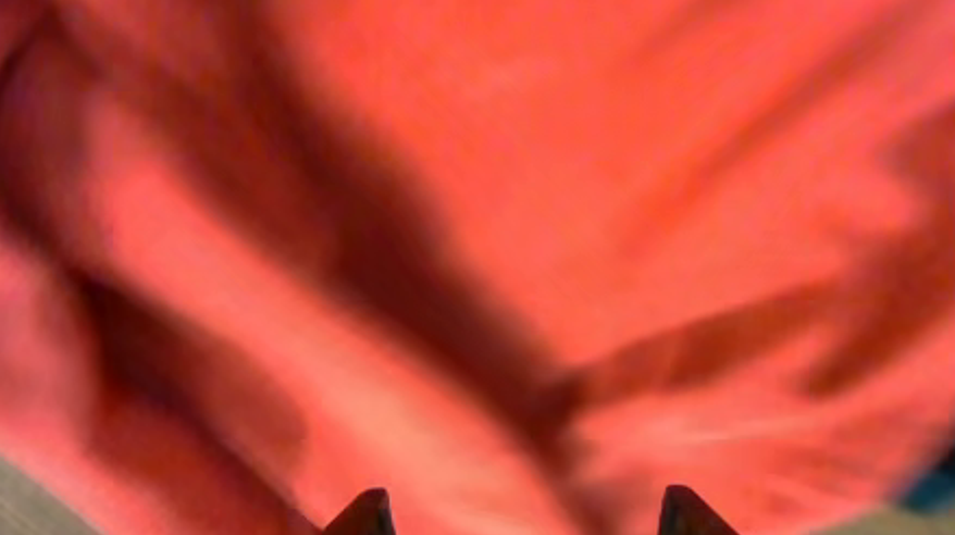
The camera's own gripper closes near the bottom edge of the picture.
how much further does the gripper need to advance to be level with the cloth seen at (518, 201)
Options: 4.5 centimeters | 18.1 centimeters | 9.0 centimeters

9.0 centimeters

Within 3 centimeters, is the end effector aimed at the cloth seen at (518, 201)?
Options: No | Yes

Yes

